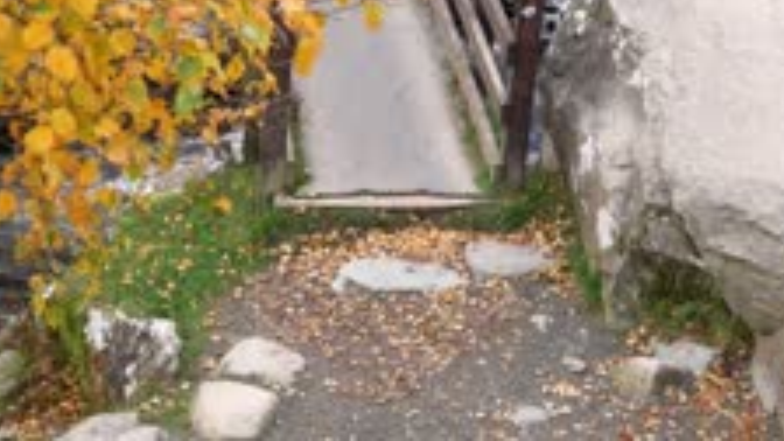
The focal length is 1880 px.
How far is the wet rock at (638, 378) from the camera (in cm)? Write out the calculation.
Edge pixels: (611, 374), (672, 374)
Actual size ≈ 29.8 cm
Size in the image = 672 - 611 = 61 px
Depth = focal length · actual size / size in the image = 1880 · 29.8 / 61 = 918.4 cm
